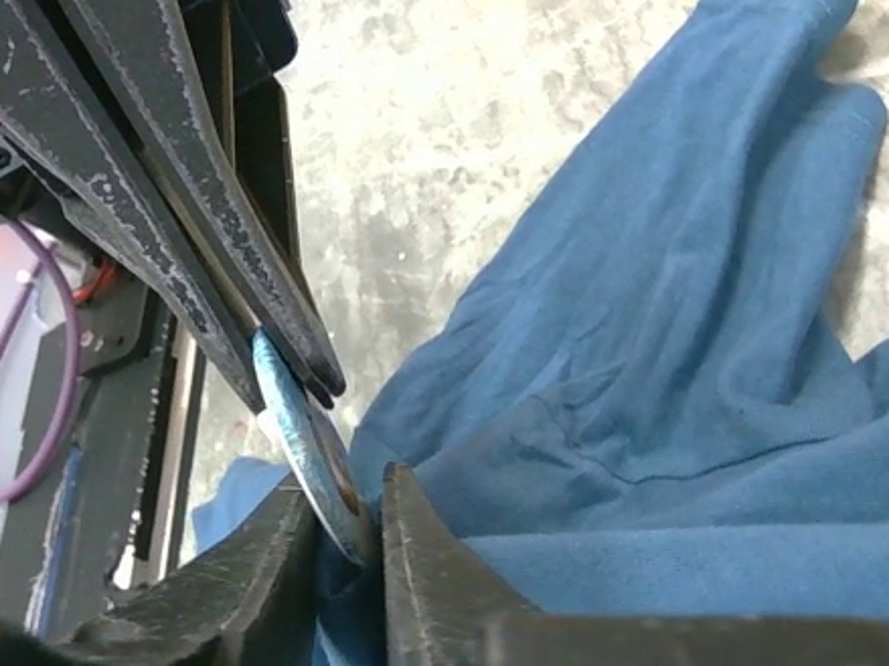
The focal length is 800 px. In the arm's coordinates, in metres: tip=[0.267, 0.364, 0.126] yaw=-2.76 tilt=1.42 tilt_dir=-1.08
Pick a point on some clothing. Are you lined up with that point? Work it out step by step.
Clothing: pixel (638, 418)
Where the gripper would land if it went straight down: (588, 600)
Gap right in the picture ≈ 0.030 m
Gap up in the picture ≈ 0.038 m
Picture right, in the arm's axes = (cos(yaw), sin(yaw)) = (cos(-2.76), sin(-2.76)) = (-0.928, -0.372)
Picture up, in the arm's axes = (-sin(yaw), cos(yaw)) = (0.372, -0.928)
Move = gap right × picture right + gap up × picture up = 0.030 × (-0.928, -0.372) + 0.038 × (0.372, -0.928) = (-0.014, -0.046) m
Goal = tip + move = (0.267, 0.364) + (-0.014, -0.046) = (0.253, 0.318) m
Distance to move = √((-0.014)² + (-0.046)²) = 0.048 m
Lined up (within 0.02 m)? 0.048 ≥ 0.02, so no
